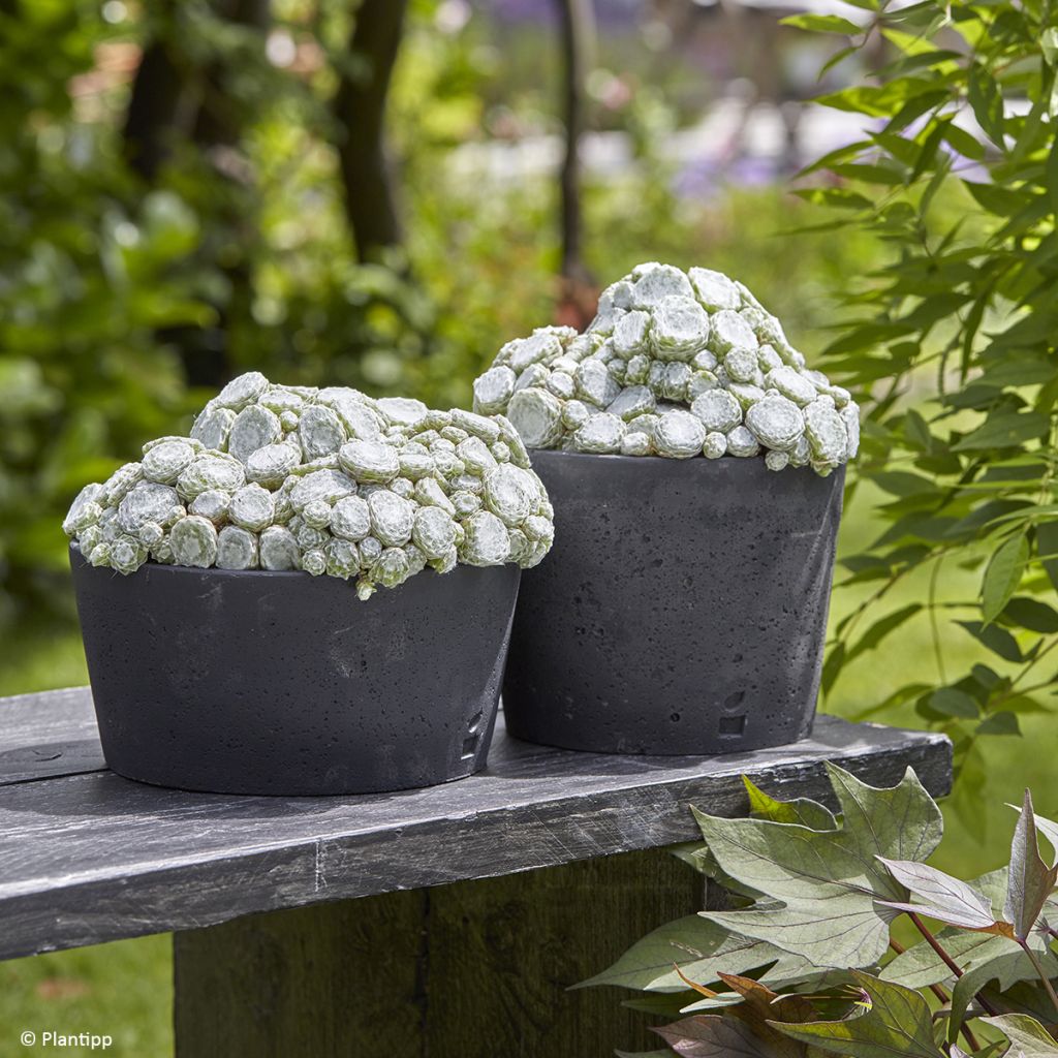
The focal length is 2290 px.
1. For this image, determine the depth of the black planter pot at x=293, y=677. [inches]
About 46.8 inches
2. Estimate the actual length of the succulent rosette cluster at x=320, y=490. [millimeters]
About 242 millimeters
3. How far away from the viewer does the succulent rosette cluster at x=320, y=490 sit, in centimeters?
About 118.5 centimeters
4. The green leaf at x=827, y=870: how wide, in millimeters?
About 104 millimeters
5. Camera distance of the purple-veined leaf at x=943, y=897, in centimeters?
About 111.1 centimeters
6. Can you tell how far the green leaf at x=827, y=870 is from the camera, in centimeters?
About 116.8 centimeters
